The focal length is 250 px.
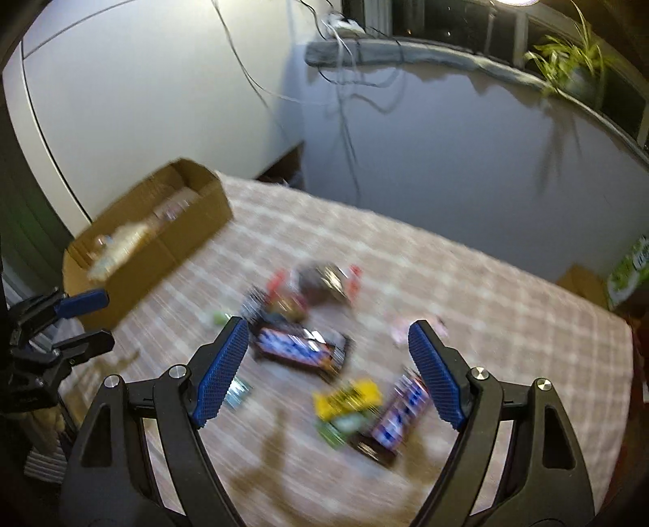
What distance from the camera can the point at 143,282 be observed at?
0.766 ft

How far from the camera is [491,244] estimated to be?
0.648 m

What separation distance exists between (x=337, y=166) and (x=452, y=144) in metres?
0.367

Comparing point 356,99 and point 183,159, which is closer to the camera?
point 183,159

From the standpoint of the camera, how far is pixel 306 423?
164 millimetres

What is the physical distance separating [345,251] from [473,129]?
1.581 ft

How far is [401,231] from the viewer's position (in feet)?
0.933

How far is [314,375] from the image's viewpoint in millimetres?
190

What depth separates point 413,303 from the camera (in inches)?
8.84

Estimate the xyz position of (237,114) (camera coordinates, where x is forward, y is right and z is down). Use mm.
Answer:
(479, -205, -322)

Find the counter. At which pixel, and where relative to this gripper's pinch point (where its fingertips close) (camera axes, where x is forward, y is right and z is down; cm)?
(487, 292), offset (9.3, 16.7, 0.3)

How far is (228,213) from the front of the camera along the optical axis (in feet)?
1.003

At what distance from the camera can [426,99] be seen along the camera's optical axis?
0.476 m

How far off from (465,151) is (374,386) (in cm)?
58.3

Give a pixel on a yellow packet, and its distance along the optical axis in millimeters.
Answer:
[349, 399], 163 millimeters

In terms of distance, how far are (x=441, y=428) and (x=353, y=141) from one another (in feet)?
2.289

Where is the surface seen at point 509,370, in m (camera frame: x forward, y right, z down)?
(0.167, 0.170, 0.107)

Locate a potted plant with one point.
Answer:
(572, 69)

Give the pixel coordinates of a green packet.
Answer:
[337, 430]

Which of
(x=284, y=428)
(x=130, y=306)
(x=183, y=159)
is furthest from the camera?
(x=183, y=159)

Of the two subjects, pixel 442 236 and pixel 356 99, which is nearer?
pixel 356 99
